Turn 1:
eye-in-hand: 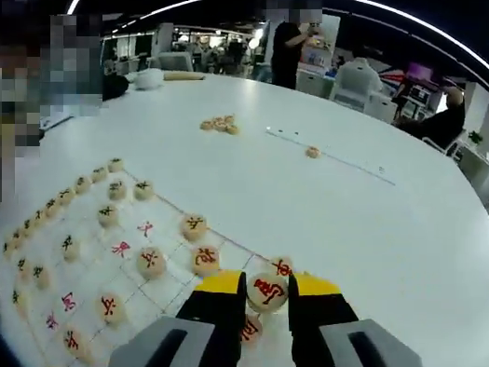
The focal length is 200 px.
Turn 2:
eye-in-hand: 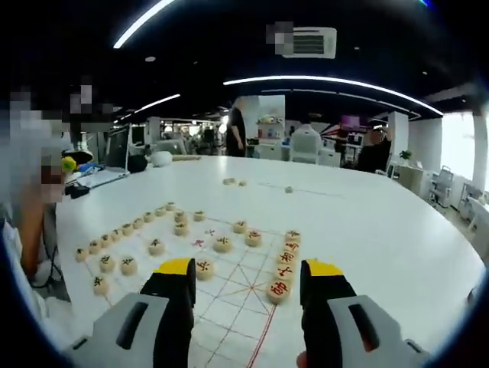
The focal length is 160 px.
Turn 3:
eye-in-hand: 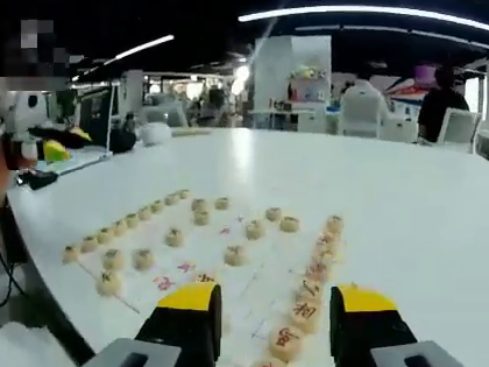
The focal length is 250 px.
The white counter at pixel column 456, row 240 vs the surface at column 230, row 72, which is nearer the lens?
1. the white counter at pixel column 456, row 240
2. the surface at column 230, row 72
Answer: 1
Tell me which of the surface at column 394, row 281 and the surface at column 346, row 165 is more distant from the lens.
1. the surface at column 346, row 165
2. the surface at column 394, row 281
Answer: 1
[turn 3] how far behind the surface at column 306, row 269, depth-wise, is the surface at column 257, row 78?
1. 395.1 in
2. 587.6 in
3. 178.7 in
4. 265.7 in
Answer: 3
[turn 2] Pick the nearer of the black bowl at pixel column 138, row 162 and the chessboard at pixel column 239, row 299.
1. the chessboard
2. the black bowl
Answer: 1
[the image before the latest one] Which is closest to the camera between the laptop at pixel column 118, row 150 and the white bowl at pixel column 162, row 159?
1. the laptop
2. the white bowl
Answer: 1
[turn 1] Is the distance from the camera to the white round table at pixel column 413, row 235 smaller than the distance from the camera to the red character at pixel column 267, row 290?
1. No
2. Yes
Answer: 1
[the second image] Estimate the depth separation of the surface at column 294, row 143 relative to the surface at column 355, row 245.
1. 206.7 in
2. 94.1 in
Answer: 2
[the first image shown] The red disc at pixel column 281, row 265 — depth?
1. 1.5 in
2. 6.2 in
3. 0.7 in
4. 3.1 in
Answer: 2
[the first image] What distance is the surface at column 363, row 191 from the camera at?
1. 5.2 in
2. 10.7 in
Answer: 2
